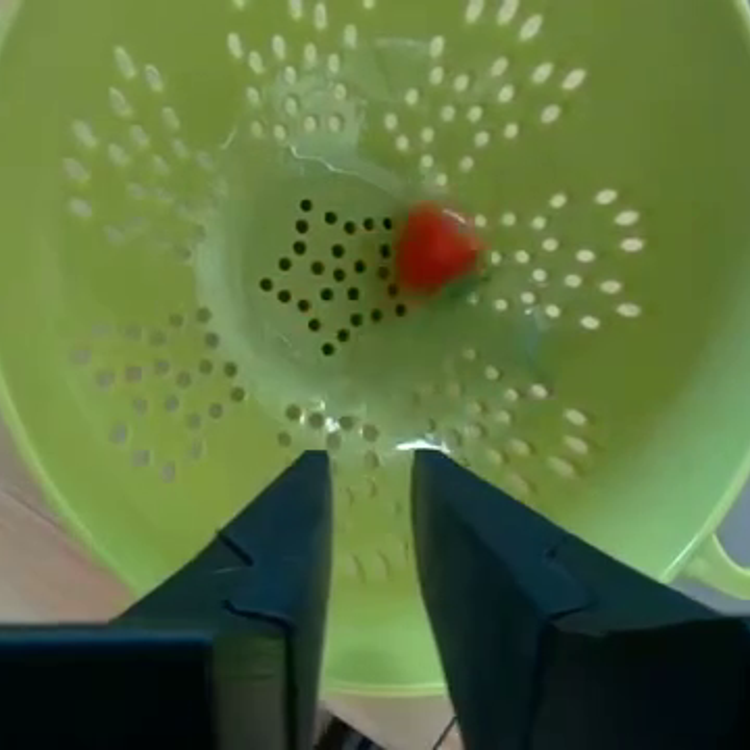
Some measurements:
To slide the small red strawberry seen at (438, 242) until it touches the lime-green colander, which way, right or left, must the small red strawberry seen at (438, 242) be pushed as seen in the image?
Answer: left
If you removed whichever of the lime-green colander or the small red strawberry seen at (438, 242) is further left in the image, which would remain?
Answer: the small red strawberry
